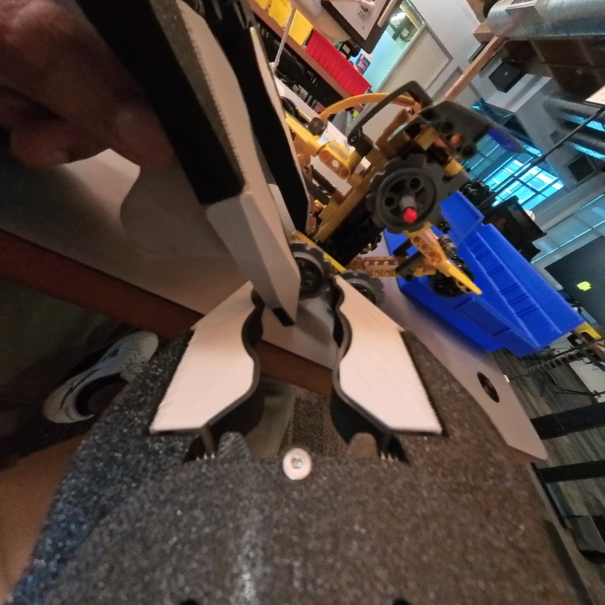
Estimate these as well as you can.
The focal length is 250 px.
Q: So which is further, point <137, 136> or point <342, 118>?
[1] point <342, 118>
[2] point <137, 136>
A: [1]
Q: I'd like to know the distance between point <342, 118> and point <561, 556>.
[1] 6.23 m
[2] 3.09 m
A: [2]
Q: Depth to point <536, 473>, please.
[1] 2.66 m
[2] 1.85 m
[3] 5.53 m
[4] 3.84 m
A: [2]
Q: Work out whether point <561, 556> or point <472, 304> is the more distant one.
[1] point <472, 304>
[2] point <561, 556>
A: [2]
